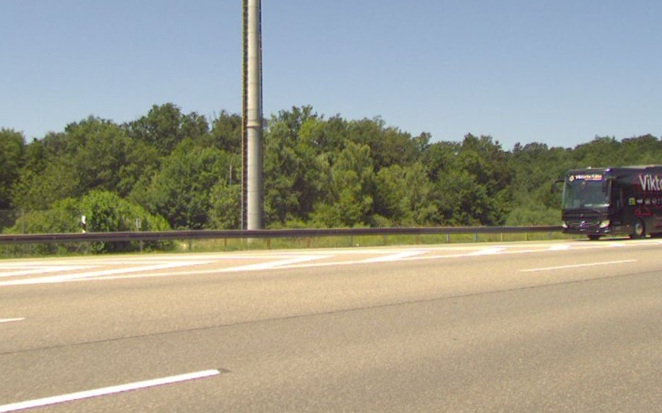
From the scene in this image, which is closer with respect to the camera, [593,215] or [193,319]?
[193,319]

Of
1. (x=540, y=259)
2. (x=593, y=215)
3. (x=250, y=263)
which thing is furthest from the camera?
(x=593, y=215)

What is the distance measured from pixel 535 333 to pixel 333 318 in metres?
2.38

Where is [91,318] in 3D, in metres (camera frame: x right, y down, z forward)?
(-2.95, 1.34, 9.20)

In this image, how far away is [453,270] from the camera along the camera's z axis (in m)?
17.4

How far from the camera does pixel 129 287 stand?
41.2ft

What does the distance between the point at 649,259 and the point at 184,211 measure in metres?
46.8

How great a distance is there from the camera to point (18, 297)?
10.9 m

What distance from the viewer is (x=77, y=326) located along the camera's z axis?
857 centimetres

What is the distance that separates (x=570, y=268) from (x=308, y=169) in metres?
55.8

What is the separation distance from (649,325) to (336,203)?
66401mm

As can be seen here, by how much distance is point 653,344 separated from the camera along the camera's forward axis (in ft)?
28.4

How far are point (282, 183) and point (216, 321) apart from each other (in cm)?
5729

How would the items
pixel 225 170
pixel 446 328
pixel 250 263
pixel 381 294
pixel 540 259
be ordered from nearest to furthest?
pixel 446 328
pixel 381 294
pixel 250 263
pixel 540 259
pixel 225 170

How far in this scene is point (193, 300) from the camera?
11.2 meters

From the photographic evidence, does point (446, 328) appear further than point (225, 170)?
No

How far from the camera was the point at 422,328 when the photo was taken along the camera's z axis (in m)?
9.20

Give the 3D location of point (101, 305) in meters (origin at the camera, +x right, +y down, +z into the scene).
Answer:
(-3.21, 1.33, 10.42)

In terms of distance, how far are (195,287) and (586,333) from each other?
631cm

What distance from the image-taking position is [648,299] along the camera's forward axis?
12734mm

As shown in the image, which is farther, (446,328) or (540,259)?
(540,259)

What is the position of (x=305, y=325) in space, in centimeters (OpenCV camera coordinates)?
(-32, 137, 923)

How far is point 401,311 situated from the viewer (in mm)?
10681
